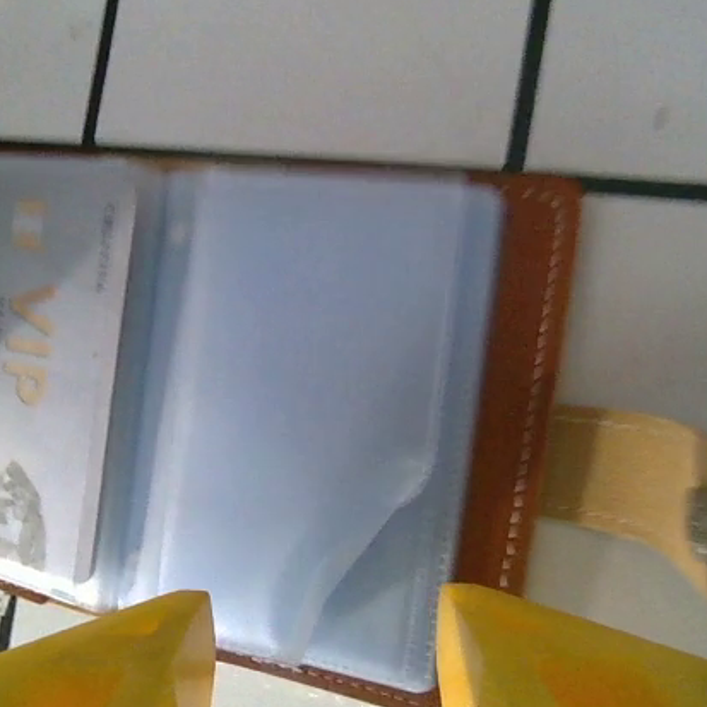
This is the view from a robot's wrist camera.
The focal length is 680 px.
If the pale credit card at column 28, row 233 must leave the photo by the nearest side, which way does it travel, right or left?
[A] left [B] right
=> [A] left
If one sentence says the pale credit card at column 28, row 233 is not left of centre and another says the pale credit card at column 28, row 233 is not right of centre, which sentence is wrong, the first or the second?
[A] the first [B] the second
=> [A] the first
